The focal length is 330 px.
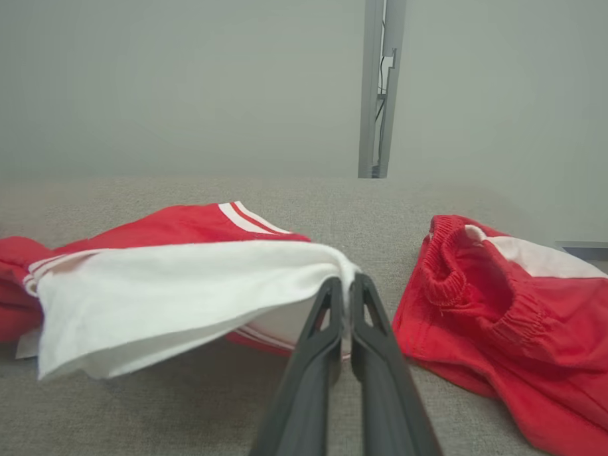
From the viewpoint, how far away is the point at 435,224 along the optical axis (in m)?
0.250

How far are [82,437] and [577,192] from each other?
0.997m

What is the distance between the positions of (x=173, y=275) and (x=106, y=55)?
67.0cm

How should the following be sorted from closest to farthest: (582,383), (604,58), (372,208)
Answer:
1. (582,383)
2. (372,208)
3. (604,58)

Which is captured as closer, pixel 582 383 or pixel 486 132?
pixel 582 383

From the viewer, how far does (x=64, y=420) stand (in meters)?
0.186

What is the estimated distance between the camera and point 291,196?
0.409m

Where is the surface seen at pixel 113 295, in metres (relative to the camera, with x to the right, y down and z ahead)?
(-0.070, 0.025, 0.128)

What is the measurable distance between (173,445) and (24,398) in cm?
9.5

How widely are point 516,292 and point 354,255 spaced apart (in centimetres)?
14.5

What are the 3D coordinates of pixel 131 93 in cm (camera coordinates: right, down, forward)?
(-32.7, -25.6, 65.9)

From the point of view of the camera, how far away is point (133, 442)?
17.6 centimetres

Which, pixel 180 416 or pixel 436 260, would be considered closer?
pixel 180 416

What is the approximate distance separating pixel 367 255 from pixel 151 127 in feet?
1.910

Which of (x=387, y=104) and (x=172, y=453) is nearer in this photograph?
(x=172, y=453)

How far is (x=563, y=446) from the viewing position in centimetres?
15.3

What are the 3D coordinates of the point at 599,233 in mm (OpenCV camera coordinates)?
(799, 16, 793)

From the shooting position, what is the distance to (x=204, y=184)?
0.446m

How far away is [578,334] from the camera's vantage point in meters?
0.171

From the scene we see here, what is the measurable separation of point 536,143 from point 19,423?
905 mm

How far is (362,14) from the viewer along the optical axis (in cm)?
59.1

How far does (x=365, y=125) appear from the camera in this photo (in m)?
0.691

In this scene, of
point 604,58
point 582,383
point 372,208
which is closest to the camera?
point 582,383
